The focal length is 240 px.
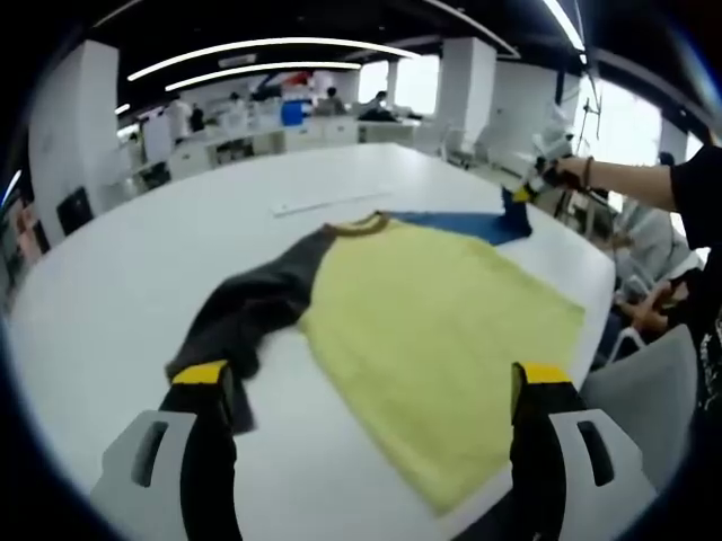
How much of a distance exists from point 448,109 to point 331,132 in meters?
2.995

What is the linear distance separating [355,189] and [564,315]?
21.22 inches

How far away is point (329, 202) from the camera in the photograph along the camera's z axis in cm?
53.0

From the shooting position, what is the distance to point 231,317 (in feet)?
0.810

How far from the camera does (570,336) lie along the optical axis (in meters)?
0.247

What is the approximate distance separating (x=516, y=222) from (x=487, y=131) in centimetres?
381.2

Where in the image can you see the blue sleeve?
(468, 225)

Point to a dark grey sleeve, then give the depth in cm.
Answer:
(243,316), 25.0 cm

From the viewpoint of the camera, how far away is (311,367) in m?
0.225

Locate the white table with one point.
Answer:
(135, 259)

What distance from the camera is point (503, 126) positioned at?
139.05 inches

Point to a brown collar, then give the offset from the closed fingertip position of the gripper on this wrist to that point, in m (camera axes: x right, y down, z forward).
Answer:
(361, 225), offset (-0.012, -0.122, 0.317)

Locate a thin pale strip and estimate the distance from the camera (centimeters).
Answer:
(327, 204), 52.0 centimeters

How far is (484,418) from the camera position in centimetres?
17.7

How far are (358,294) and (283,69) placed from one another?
6.669 meters

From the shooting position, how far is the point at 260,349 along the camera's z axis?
9.19 inches

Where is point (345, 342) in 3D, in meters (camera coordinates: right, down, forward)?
(-0.026, 0.083, 0.249)

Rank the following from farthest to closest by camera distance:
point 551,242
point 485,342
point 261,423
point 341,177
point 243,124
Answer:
point 243,124, point 341,177, point 551,242, point 485,342, point 261,423

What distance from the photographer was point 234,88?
13.176 ft

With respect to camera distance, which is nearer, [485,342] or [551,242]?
[485,342]

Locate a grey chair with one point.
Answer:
(649,389)

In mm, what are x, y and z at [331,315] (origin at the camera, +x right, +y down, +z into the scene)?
(-45, 59, 275)

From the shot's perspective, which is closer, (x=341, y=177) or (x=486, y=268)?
(x=486, y=268)
